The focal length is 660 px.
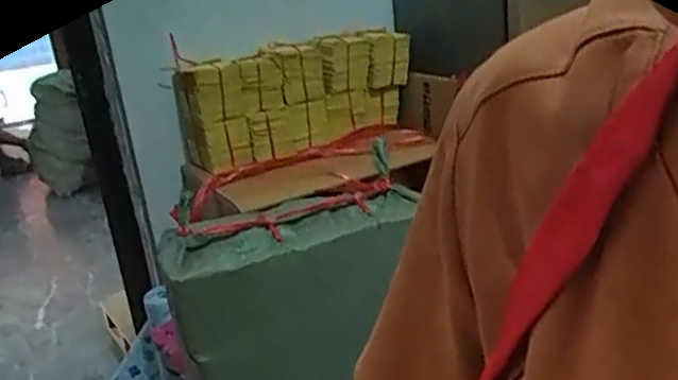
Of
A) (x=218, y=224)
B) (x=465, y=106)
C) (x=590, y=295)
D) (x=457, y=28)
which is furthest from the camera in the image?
(x=457, y=28)

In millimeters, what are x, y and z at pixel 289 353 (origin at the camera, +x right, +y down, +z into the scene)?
(-107, 356, 1436)

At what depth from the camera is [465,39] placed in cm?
200.8

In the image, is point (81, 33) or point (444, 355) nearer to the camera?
point (444, 355)

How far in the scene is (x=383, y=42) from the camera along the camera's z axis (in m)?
2.053

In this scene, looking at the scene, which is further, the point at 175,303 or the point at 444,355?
the point at 175,303

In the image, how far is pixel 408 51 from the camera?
2067 mm

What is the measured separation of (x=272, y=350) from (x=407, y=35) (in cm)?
115.3

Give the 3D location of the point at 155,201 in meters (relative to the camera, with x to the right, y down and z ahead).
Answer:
(-0.667, 0.041, 2.407)

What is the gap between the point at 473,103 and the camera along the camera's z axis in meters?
0.264

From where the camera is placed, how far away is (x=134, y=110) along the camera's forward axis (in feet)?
6.977

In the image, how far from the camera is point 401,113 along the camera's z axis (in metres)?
2.052

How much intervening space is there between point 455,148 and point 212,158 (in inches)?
62.23

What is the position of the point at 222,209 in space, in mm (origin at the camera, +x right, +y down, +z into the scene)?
(-293, 50, 1666)

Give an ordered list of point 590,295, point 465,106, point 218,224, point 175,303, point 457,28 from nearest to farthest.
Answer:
1. point 590,295
2. point 465,106
3. point 175,303
4. point 218,224
5. point 457,28

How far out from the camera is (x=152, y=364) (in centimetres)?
204.1

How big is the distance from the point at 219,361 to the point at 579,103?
115.5cm

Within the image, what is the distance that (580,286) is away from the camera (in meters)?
0.196

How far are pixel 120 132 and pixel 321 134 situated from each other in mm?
683

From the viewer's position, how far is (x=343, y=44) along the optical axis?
2.011 m

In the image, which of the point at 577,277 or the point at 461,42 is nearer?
the point at 577,277

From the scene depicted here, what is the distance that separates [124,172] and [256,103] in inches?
27.51

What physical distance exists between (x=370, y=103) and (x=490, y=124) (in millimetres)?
1771
